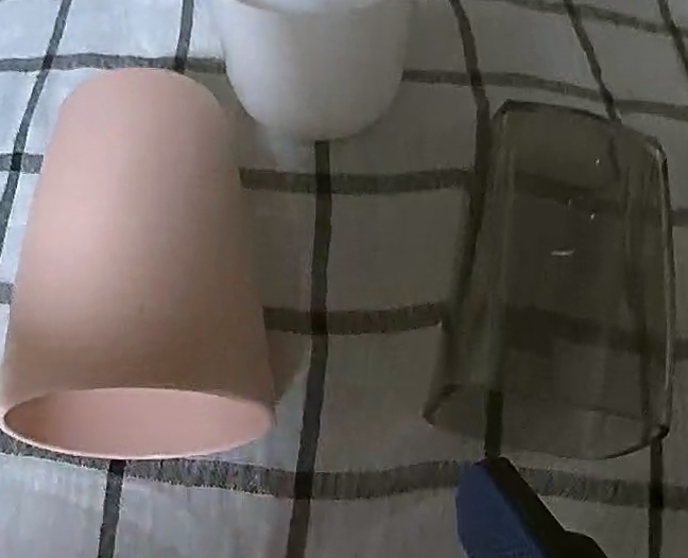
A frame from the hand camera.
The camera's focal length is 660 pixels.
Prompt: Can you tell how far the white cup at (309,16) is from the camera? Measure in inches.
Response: About 7.0 inches

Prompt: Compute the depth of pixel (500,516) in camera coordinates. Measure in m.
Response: About 0.098 metres

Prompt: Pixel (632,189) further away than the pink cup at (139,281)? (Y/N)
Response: Y

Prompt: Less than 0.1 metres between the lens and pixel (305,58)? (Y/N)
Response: N

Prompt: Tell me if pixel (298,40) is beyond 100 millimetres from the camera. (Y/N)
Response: Y

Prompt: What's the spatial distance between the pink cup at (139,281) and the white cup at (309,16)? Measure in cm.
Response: About 9.1 centimetres

